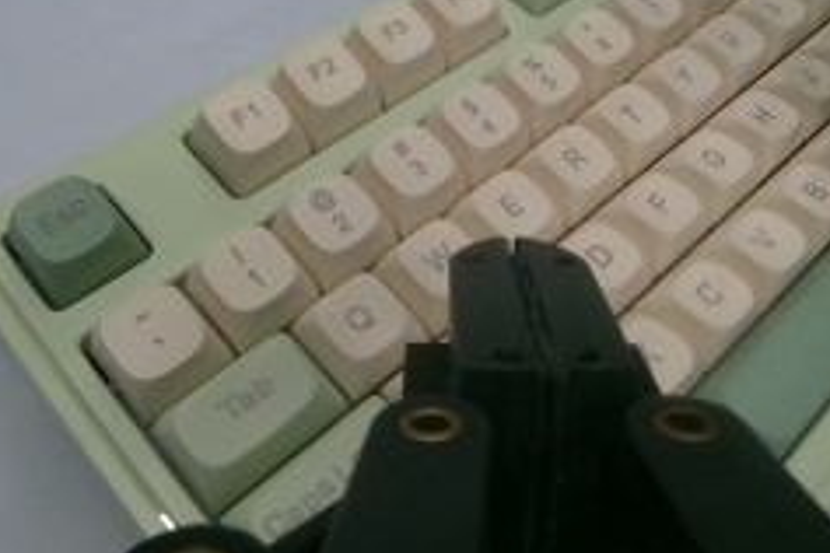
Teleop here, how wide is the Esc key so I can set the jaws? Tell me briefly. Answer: For the Esc key, the width is 0.020 m.
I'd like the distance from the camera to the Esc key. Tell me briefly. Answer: Relative to the camera, the Esc key sits at a depth of 0.129 m.
